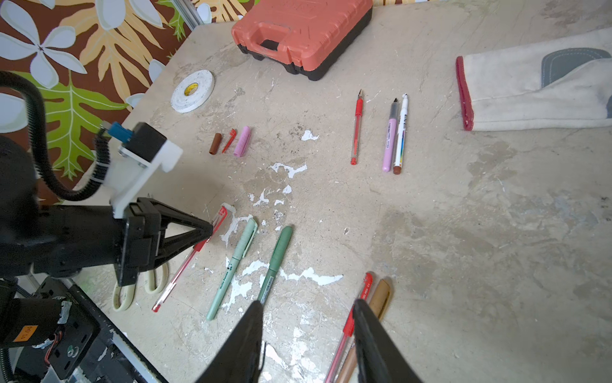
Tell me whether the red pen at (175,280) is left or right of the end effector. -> left
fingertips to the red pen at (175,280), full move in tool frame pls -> left by 0.199 metres, down by 0.180 metres and forward by 0.181 metres
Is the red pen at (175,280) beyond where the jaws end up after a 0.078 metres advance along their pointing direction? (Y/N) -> Y
